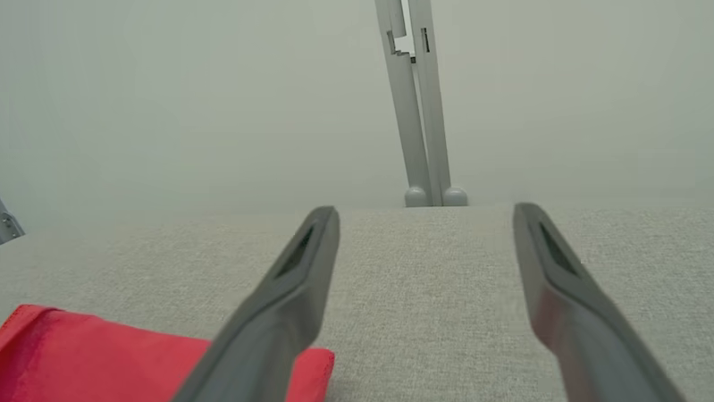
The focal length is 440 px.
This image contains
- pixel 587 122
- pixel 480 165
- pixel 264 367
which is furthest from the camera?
pixel 480 165

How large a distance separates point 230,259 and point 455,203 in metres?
0.427

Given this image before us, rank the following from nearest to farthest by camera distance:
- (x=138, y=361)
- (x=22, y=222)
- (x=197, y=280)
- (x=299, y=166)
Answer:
(x=138, y=361) → (x=197, y=280) → (x=299, y=166) → (x=22, y=222)

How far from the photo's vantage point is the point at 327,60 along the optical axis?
704 millimetres

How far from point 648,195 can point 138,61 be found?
886 mm

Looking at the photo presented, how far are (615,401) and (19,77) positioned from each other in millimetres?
1129

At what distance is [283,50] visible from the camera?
2.354 feet

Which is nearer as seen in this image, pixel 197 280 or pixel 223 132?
pixel 197 280

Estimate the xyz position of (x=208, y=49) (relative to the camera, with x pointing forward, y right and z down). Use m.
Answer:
(0.758, -0.247, -0.255)

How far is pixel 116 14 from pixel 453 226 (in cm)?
70.9

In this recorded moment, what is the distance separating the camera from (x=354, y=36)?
67.1 cm

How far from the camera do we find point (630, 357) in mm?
66

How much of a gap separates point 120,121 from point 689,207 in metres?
0.929

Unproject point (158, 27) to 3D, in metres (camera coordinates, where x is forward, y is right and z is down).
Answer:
(0.765, -0.332, -0.293)

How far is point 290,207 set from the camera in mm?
870

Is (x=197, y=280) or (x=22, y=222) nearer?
(x=197, y=280)

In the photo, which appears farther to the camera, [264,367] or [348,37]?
[348,37]

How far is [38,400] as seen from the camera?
26.3 cm

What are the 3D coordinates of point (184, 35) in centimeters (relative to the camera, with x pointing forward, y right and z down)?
(75.8, -28.6, -27.8)

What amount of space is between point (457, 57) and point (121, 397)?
0.566 metres

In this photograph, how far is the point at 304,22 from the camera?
686 mm

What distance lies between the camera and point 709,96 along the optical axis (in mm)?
545

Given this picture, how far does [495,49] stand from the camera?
60.8 centimetres
